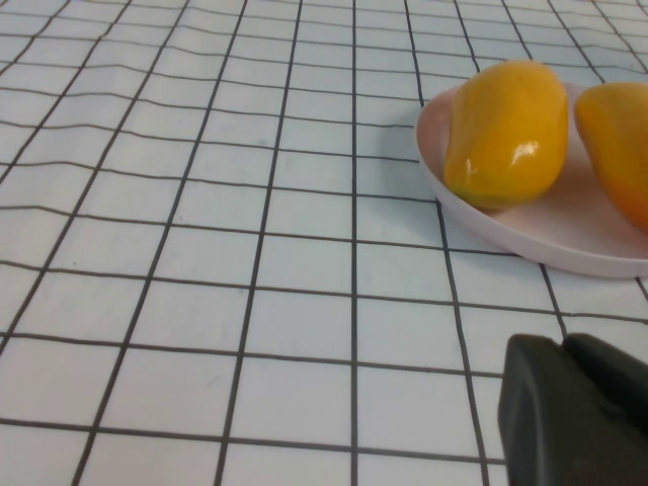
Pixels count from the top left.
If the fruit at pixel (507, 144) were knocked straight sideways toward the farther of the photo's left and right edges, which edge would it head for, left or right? left
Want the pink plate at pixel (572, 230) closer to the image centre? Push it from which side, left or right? right
